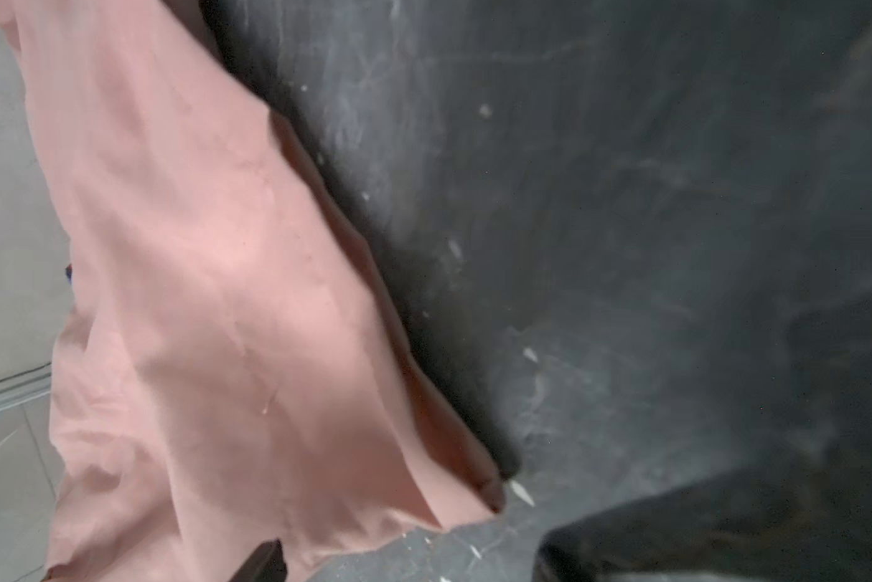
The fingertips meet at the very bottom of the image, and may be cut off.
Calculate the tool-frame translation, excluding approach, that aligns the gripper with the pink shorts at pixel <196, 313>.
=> Move 7.7 cm left and 2.1 cm up.
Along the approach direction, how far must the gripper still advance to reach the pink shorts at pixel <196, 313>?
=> 8.0 cm ahead.
